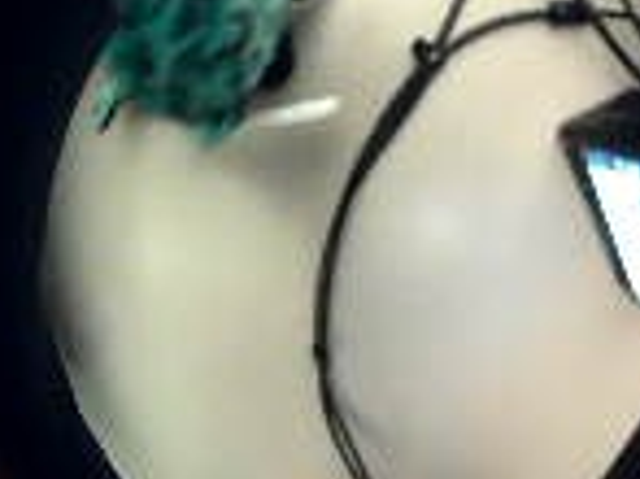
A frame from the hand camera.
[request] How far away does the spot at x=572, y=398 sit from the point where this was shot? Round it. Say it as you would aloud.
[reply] twenty-two centimetres
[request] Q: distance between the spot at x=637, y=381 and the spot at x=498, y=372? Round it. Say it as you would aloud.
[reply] fourteen centimetres
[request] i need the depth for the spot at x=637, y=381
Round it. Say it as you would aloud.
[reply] twenty-one centimetres
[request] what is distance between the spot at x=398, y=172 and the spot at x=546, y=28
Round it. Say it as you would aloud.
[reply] eleven centimetres
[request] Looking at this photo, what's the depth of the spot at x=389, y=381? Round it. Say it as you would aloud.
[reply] twenty-three centimetres
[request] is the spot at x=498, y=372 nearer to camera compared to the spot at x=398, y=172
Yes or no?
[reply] no
